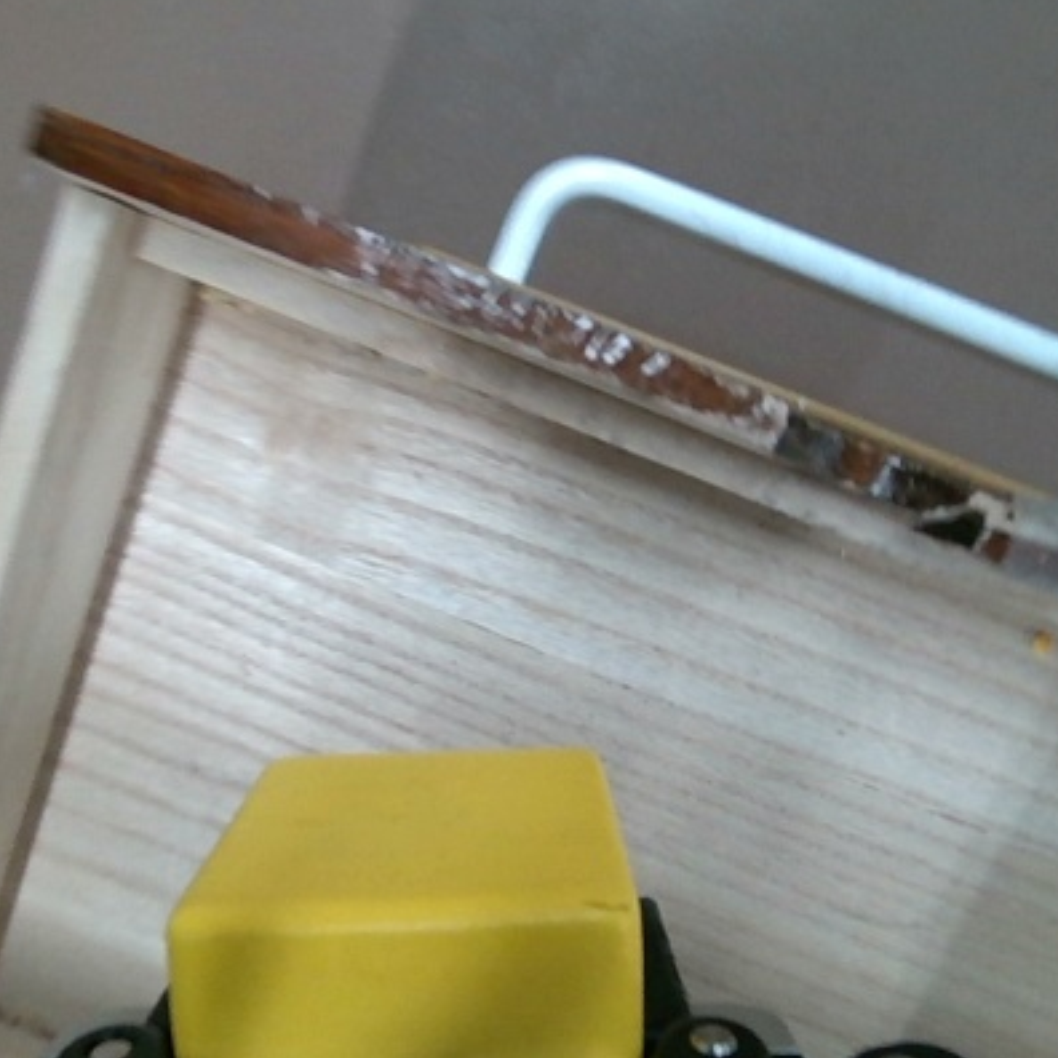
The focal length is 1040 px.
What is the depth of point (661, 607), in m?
0.257
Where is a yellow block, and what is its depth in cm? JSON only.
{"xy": [407, 933], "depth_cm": 11.2}
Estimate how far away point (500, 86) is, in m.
0.330
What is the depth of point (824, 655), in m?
0.256
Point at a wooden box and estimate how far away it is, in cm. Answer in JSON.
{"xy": [989, 786], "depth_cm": 25.9}
